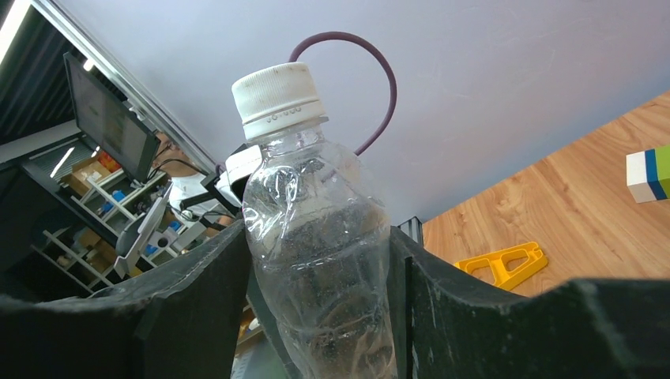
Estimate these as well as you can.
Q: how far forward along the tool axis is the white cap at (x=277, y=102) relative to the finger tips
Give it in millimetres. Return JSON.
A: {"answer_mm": 16}
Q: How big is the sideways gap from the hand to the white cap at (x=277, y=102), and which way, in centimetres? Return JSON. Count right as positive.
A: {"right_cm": -1.3}
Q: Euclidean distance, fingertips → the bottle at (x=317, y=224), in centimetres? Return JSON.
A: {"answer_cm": 3.2}
